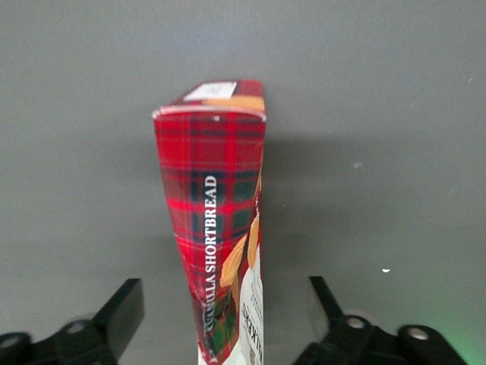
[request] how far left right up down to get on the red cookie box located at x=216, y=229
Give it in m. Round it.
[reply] left 0.00m / up 0.04m
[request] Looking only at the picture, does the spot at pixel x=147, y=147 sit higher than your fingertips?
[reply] yes
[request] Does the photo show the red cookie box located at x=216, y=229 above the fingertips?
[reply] yes
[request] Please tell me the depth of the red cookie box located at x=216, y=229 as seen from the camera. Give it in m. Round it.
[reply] 0.13m
